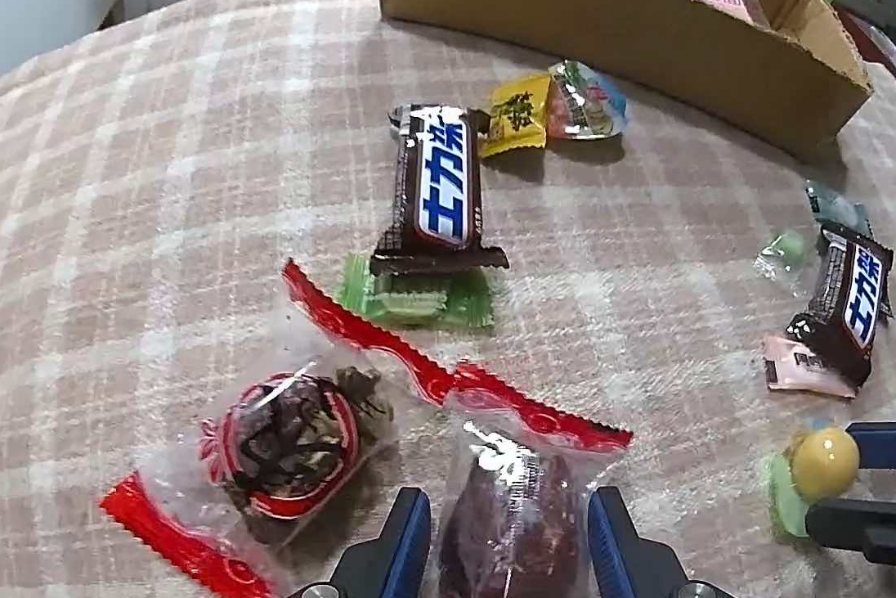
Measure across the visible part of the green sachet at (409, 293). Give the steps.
True span: about 4.8 cm
Opposite edges: (341, 285), (492, 303)
Span in pixels = sqrt((492 - 341)^2 + (303 - 285)^2) = 152 px
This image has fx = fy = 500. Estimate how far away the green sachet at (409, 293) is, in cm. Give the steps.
Depth = focal length * true span / span in pixels = 500 * 4.8 / 152 = 15.8 cm
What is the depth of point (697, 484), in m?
0.151
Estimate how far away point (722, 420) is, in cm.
16.1
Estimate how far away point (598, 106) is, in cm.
18.3
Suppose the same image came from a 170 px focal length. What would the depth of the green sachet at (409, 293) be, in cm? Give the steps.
Depth = focal length * true span / span in pixels = 170 * 4.8 / 152 = 5.4 cm
